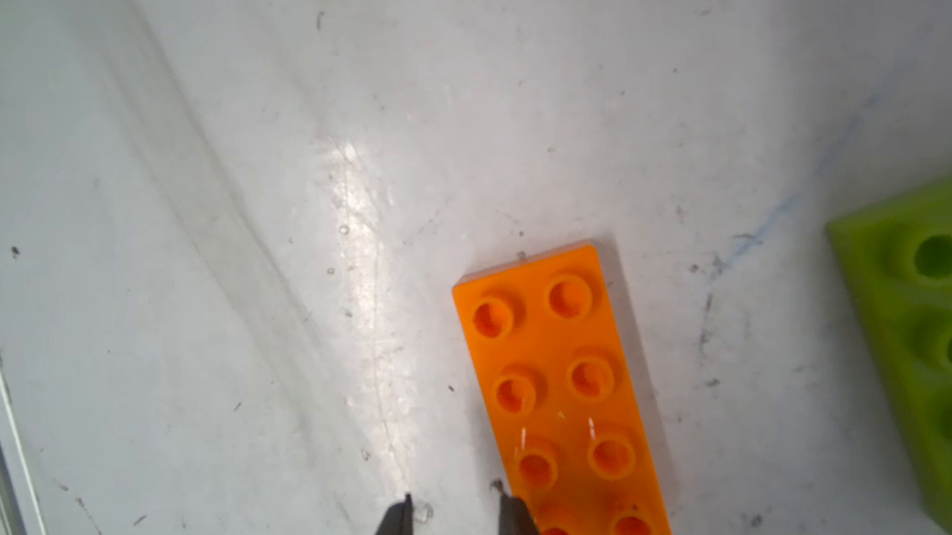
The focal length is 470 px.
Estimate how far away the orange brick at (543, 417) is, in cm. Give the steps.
Real size ≈ 3.1 cm
Edge pixels: (494, 431), (634, 392)
Apparent size = sqrt((634 - 494)^2 + (431 - 392)^2) = 145 px
Distance from the camera = focal length * real size / apparent size = 470 * 3.1 / 145 = 10.0 cm
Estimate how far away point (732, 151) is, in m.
0.095
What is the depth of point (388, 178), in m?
0.111
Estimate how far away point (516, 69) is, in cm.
10.2
